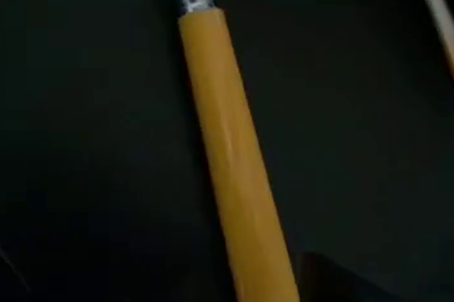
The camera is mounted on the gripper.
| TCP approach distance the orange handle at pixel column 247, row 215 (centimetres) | 1.2 |
